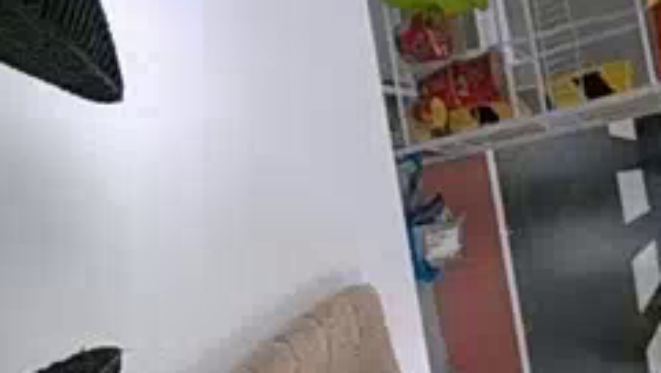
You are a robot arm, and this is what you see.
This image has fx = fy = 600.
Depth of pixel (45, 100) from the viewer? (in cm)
24.9
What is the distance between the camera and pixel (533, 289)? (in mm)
3279
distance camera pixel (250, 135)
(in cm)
34.8
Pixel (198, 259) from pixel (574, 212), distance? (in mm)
4467
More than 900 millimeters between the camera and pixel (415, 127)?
yes
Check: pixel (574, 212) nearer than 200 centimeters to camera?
no
